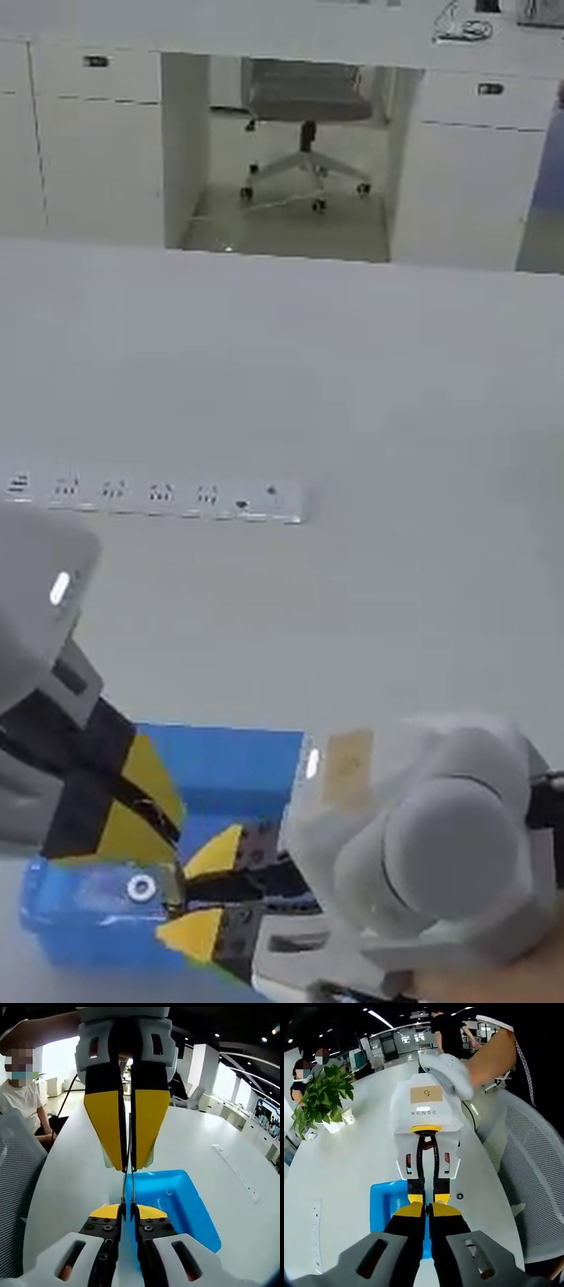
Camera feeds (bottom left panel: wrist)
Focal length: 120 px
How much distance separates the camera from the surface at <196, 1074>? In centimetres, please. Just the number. 318.9
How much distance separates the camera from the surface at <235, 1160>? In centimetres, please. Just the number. 39.9
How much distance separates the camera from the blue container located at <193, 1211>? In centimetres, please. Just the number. 18.1
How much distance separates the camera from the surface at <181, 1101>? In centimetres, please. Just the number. 200.9
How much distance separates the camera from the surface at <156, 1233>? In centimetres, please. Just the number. 6.1
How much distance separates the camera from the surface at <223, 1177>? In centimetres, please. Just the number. 30.3
